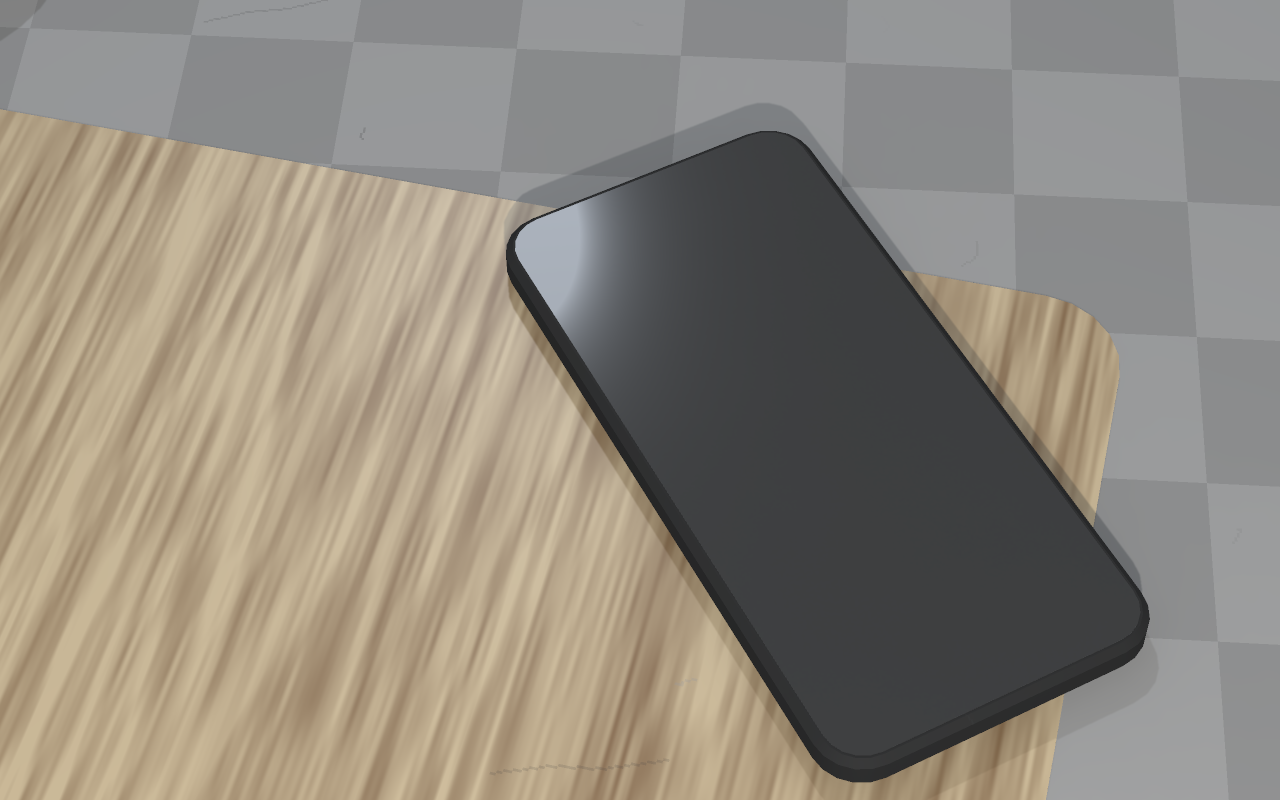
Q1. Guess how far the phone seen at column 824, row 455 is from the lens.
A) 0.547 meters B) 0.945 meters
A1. A)

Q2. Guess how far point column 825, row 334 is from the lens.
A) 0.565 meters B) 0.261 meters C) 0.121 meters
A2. A)

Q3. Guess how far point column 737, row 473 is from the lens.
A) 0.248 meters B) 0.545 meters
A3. B)

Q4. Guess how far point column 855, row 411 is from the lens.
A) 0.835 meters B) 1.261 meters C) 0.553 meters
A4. C)

